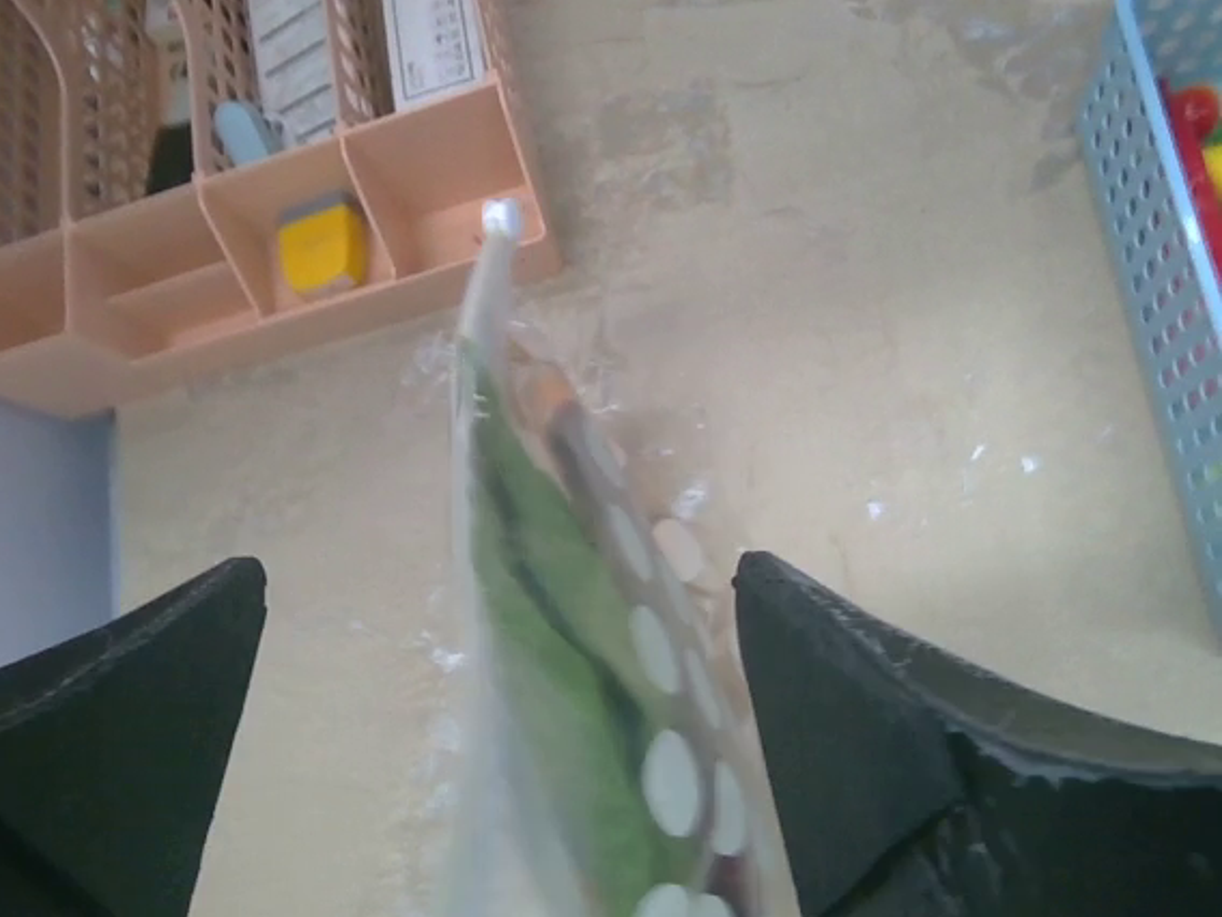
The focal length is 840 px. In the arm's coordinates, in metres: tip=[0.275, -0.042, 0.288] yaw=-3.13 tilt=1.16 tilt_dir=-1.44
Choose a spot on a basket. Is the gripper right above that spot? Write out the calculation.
Basket: at (1167, 29)
Going straight down, the gripper lands at: (612, 625)
Offset right in the image ≈ 0.239 m
Offset up in the image ≈ 0.256 m
Image right, in the arm's axes = (cos(yaw), sin(yaw)) = (cos(-3.13), sin(-3.13)) = (-1.000, -0.012)
Image up, in the arm's axes = (-sin(yaw), cos(yaw)) = (0.012, -1.000)
Move = offset right · image right + offset up · image up = 0.239 · (-1.000, -0.012) + 0.256 · (0.012, -1.000) = (-0.236, -0.259) m
New position = tip + move = (0.275, -0.042) + (-0.236, -0.259) = (0.039, -0.301) m
Distance to move = √((-0.236)² + (-0.259)²) = 0.350 m
Lined up (within 0.02 m)? 0.350 ≥ 0.02, so no
